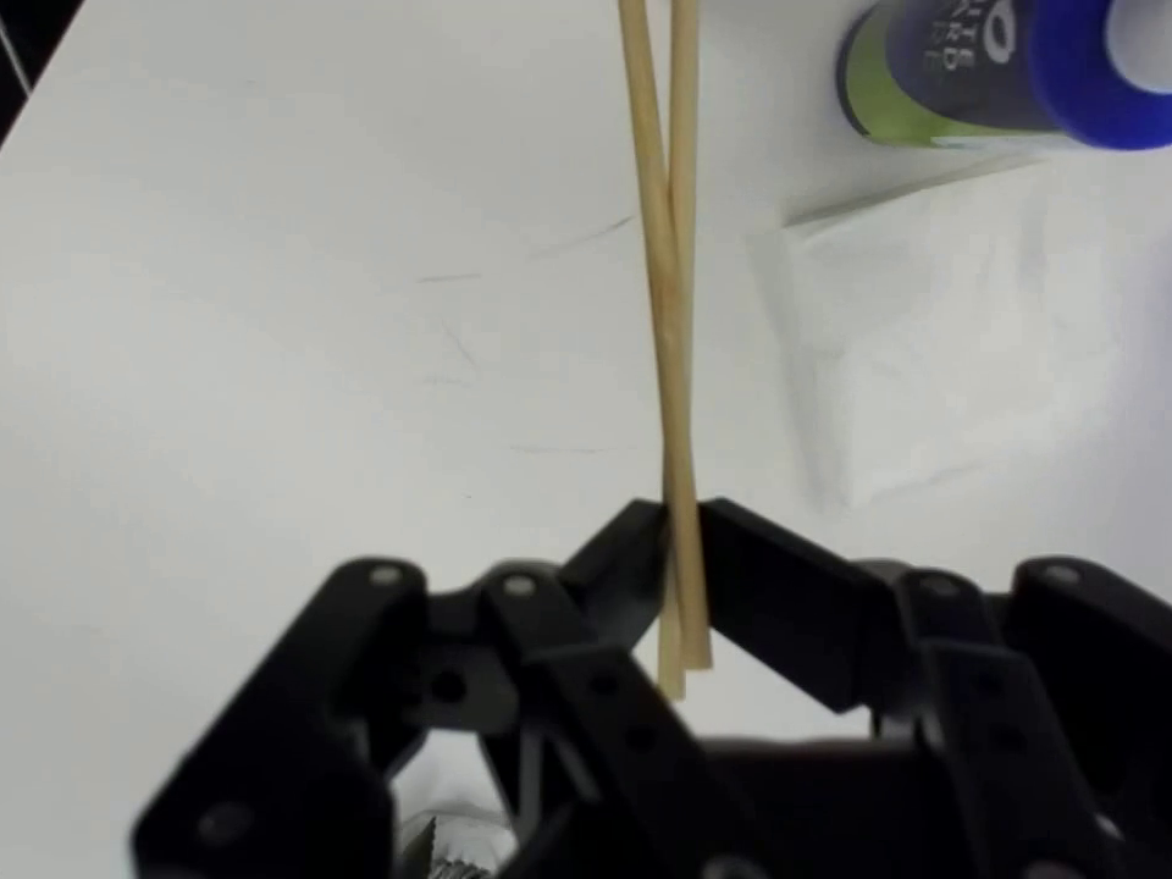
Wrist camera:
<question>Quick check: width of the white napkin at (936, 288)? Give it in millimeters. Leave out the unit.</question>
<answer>116</answer>
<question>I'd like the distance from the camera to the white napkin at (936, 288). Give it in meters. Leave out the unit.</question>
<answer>0.327</answer>
